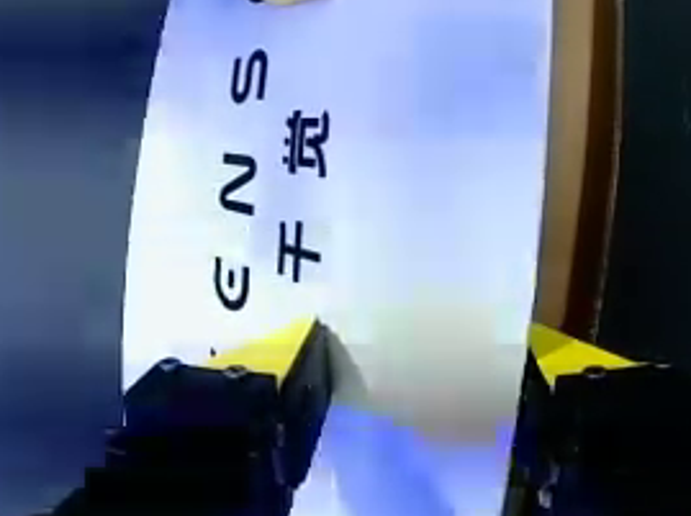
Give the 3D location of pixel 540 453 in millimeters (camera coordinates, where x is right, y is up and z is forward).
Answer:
(31, -35, 84)

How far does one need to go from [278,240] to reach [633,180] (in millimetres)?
112

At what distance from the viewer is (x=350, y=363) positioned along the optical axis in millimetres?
110

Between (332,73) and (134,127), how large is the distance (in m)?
0.143

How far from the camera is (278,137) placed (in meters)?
0.123

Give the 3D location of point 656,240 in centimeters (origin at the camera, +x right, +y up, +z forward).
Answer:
(9.7, 0.2, 15.3)

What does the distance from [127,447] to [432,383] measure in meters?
0.055

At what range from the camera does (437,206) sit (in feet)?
0.310

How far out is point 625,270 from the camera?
0.515 ft

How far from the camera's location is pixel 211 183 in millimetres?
136

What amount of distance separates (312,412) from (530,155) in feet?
0.205

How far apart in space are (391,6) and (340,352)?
7.2 centimetres

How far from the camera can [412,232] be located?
98mm

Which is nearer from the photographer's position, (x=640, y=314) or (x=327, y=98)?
(x=327, y=98)

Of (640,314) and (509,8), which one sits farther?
(640,314)

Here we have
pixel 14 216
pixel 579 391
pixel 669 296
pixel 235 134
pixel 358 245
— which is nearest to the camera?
pixel 579 391

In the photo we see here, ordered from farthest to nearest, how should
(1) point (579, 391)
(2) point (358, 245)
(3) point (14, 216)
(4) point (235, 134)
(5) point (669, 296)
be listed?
(3) point (14, 216), (5) point (669, 296), (4) point (235, 134), (2) point (358, 245), (1) point (579, 391)

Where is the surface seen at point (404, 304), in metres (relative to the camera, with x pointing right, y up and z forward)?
(0.011, -0.009, 0.101)

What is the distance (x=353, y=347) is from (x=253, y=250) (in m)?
0.034

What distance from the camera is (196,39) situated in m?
0.143

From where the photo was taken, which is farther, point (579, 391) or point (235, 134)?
point (235, 134)

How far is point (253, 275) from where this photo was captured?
0.125 m

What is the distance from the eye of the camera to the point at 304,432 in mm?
98
